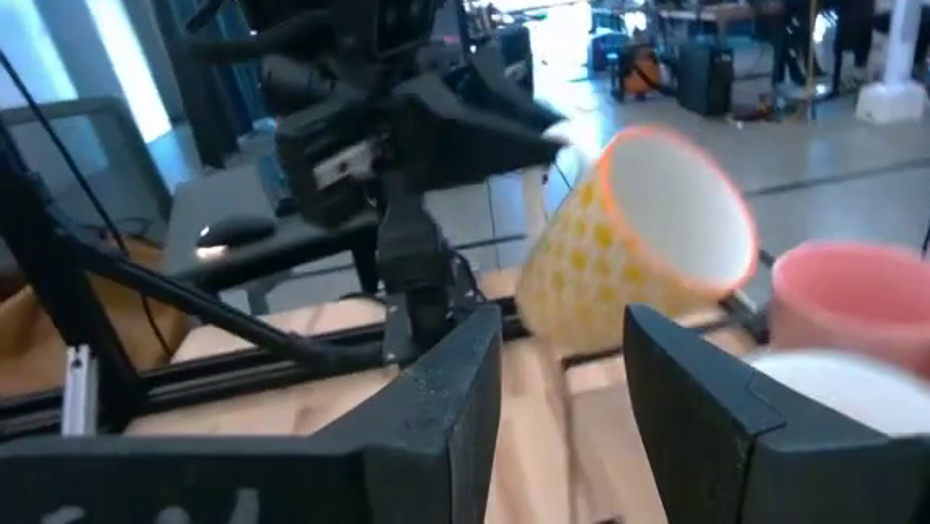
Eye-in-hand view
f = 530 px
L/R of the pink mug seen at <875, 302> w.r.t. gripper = Right.
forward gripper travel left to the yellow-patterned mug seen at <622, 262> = 4.1 in.
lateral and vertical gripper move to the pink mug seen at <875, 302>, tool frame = 7.7 in right, then 3.4 in down.
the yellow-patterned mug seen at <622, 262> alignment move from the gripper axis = 1.3 in right, then 1.2 in down.
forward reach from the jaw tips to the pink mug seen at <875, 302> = 6.8 in.
